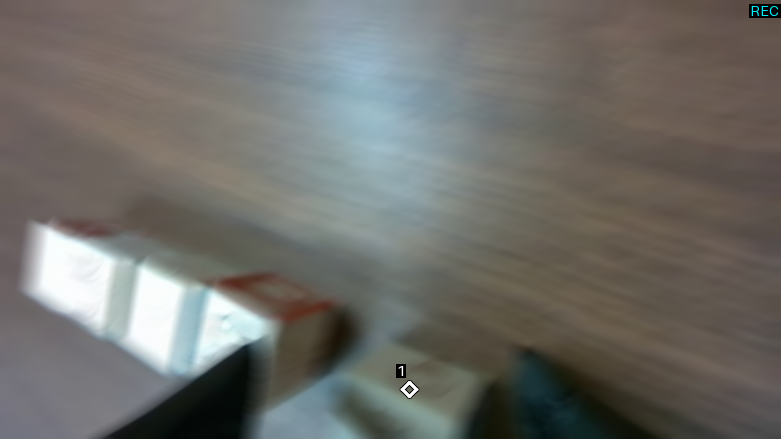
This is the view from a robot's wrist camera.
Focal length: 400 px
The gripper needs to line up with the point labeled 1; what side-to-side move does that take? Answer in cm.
0.6 cm to the right.
